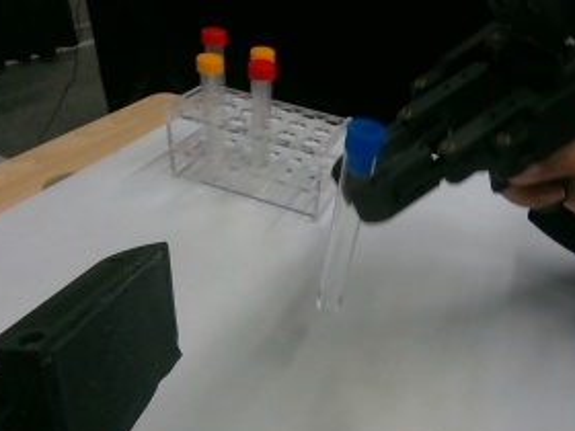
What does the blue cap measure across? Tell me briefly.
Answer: About 0.6 inches, judging by the image.
